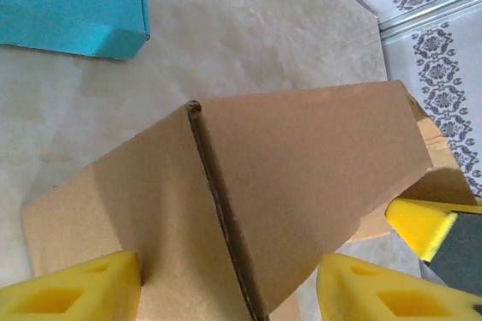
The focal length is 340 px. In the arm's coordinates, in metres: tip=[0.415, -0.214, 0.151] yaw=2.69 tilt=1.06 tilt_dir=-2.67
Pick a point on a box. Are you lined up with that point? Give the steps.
Box: at (301, 169)
Going straight down, the gripper lands at: (229, 269)
Error right in the picture ≈ 0.009 m
Error up in the picture ≈ 0.027 m
Picture right, in the arm's axes = (cos(yaw), sin(yaw)) = (cos(2.69), sin(2.69)) = (-0.900, 0.436)
Picture up, in the arm's axes = (-sin(yaw), cos(yaw)) = (-0.436, -0.900)
Move = error right * picture right + error up * picture up = 0.009 * (-0.900, 0.436) + 0.027 * (-0.436, -0.900) = (-0.020, -0.020) m
New position = tip + move = (0.415, -0.214) + (-0.020, -0.020) = (0.395, -0.234) m
Distance to move = sqrt((-0.020)^2 + (-0.020)^2) = 0.028 m
Lined up (within 0.02 m)? 0.028 >= 0.02, so no
